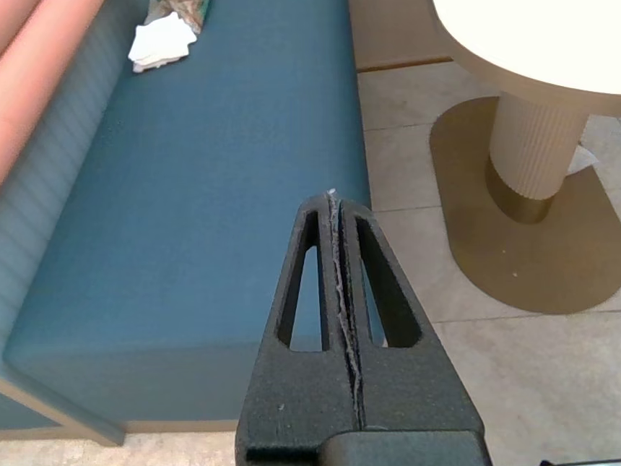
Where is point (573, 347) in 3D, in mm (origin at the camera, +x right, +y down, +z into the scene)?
(534, 233, 987)

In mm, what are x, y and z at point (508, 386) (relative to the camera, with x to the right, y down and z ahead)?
(393, 303, 959)

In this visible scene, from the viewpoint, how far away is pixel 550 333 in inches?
39.79

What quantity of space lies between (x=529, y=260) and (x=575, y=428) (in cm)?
36.6

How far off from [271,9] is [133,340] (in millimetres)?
822

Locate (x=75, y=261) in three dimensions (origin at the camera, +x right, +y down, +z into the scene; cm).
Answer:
(-35.8, 4.2, 70.4)

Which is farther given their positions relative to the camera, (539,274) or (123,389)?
(539,274)

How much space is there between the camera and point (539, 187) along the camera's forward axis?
1.111 meters

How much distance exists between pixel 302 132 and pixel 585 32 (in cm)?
48.3

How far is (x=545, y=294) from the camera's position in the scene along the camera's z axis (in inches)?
41.74

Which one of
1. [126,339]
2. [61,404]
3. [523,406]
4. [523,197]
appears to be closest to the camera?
[126,339]

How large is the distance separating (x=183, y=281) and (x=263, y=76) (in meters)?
0.471

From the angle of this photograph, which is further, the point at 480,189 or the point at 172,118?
the point at 480,189

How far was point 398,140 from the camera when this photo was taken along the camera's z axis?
1.415 m

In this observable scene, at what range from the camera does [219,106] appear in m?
0.886

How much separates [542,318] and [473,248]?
0.219 m

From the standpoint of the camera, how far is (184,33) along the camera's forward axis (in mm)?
1066

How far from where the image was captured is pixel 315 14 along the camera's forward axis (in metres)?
1.035

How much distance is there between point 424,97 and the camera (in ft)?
4.957

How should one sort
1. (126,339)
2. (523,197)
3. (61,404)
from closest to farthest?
1. (126,339)
2. (61,404)
3. (523,197)

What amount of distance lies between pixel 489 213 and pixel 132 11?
0.998 metres

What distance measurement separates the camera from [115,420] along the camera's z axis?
876 millimetres

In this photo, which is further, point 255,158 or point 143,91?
point 143,91
